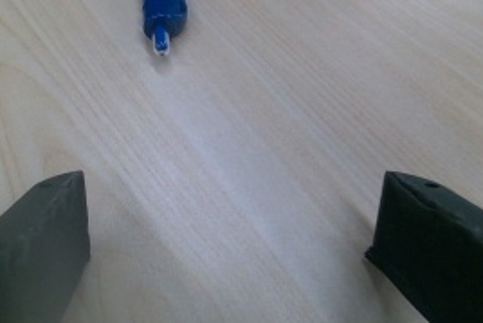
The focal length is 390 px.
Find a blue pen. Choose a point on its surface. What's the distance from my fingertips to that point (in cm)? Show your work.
Where the fingertips would meet: pixel (228, 195), depth ≈ 11.2 cm
Blue pen: pixel (164, 6), depth ≈ 13.7 cm
Forward = object depth − fingertip depth = 13.7 − 11.2 = 2.5 cm
Right of the fingertips ≈ -2.0 cm
Down from the fingertips ≈ -6.5 cm
Straight-line distance = √(forward² + right² + down²) = √(2.5² + (-2.0)² + (-6.5)²) = 7.2 cm
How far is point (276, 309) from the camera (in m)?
0.10
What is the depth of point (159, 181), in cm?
11.4
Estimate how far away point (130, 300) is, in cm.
9.8
